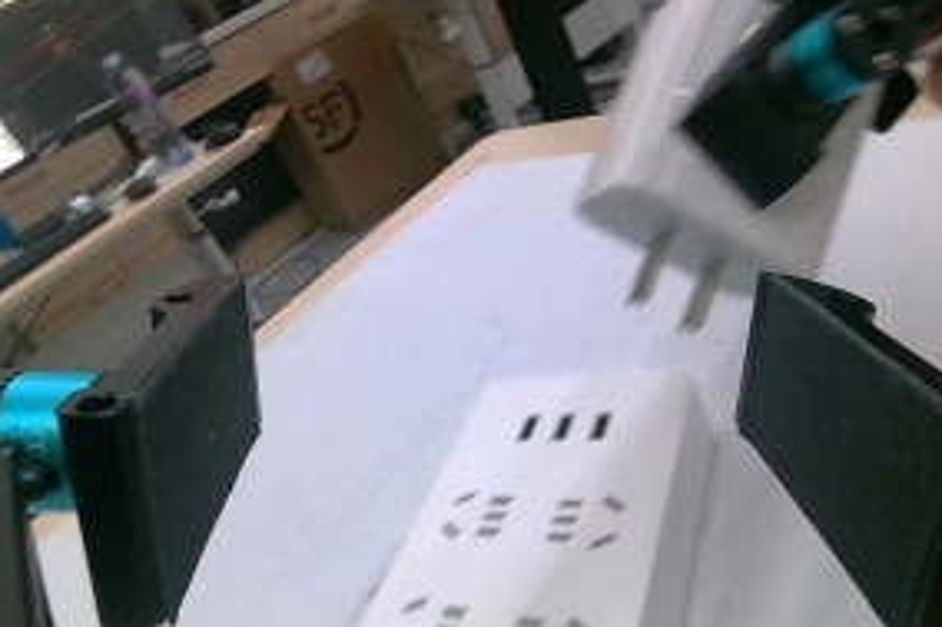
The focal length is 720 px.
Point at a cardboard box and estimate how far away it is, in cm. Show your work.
Location: (359, 137)
Opposite edges: (286, 159), (417, 94)
Size in pixels = sqrt((417 - 286)^2 + (159 - 94)^2) = 146 px
True size: about 57.8 cm
Depth = focal length * true size / size in pixels = 720 * 57.8 / 146 = 285.0 cm
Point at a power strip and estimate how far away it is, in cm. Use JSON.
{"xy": [525, 618], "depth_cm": 20.1}
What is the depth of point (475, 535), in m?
0.234
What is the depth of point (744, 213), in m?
0.138
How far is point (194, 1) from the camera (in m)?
2.821
